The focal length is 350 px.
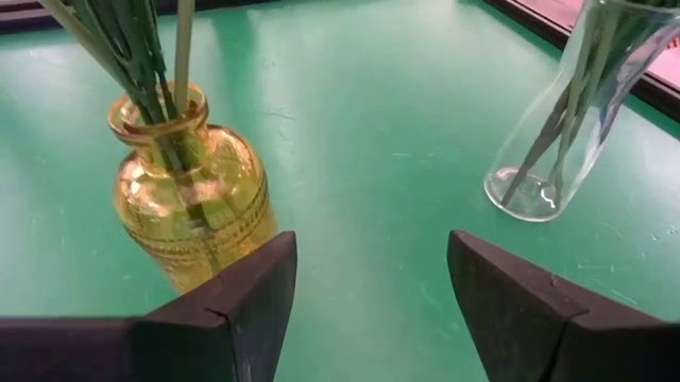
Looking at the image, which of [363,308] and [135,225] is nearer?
[135,225]

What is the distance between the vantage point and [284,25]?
0.48m

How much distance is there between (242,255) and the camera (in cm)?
15.9

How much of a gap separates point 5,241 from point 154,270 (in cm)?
11.5

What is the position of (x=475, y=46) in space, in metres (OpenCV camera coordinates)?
(0.175, -0.189, 0.442)

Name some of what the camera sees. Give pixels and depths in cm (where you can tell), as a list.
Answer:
- clear vase (574, 118)
- yellow vase (190, 202): 13.6 cm

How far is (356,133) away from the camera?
0.32 metres

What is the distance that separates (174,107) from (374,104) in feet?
0.84

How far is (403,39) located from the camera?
452 mm

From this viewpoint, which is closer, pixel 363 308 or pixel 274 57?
pixel 363 308

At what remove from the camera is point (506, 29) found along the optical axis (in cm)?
47.9

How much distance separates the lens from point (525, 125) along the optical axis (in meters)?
0.23

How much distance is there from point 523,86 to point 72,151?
1.494ft

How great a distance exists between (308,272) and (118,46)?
16.2 cm

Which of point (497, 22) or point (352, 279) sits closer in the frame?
point (352, 279)

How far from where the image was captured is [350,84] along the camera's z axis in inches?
14.89

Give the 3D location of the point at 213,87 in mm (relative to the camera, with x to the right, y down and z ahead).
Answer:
(-139, -114, 373)

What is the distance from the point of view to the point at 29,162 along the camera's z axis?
0.964 feet
